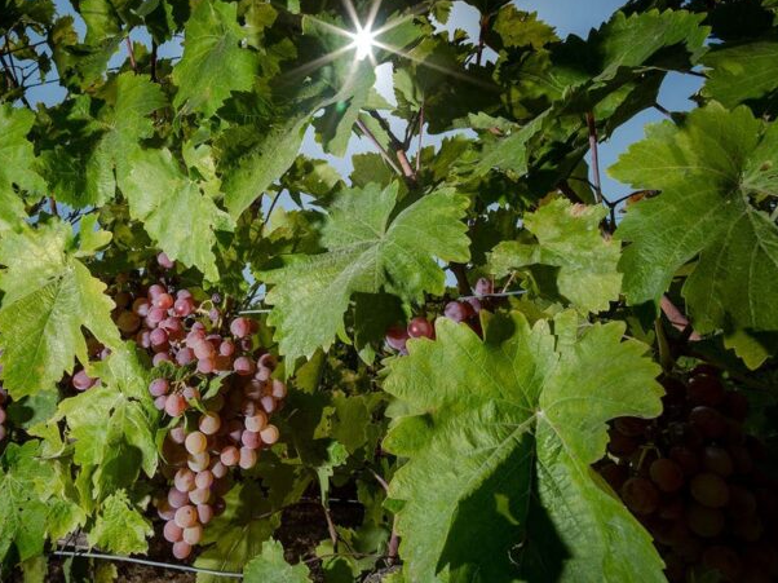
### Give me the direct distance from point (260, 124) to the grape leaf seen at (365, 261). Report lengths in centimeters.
12.7

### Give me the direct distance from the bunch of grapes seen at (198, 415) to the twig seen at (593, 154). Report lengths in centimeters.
40.1

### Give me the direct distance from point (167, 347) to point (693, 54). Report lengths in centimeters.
48.8

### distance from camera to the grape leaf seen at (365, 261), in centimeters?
51.3

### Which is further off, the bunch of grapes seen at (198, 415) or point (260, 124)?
bunch of grapes seen at (198, 415)

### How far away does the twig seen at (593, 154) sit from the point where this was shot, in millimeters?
537

